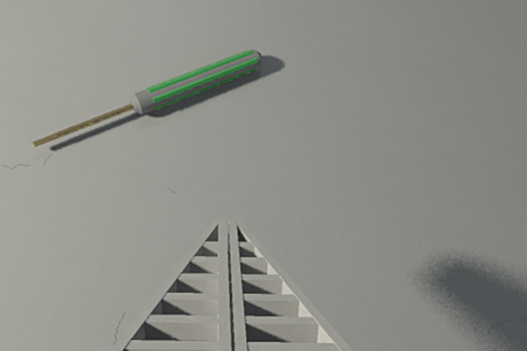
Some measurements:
Is the target, the screwdriver, left or right of where the fingers are?
(A) left (B) right
A
Fingertips to the spot at (262, 218), what's the distance?
(A) 43 millimeters (B) 12 millimeters (C) 82 millimeters (D) 22 millimeters
C
What distance is the screwdriver from the camera at?
(A) 127 millimeters (B) 250 millimeters (C) 491 millimeters
B
